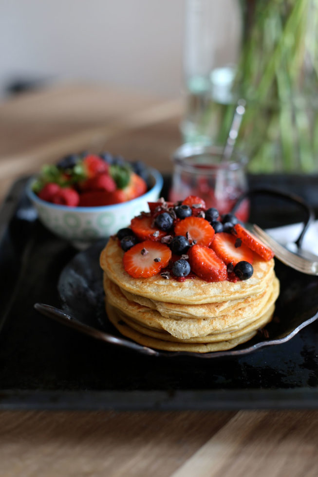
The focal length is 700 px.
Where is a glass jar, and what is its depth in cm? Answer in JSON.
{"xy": [210, 177], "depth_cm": 62.1}
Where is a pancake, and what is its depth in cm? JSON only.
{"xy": [193, 323], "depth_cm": 46.3}
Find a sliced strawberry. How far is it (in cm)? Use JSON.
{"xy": [146, 259], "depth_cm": 47.6}
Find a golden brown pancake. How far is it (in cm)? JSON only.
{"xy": [188, 305], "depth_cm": 46.3}
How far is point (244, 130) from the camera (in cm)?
74.6
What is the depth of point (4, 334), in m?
0.50
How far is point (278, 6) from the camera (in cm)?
65.3
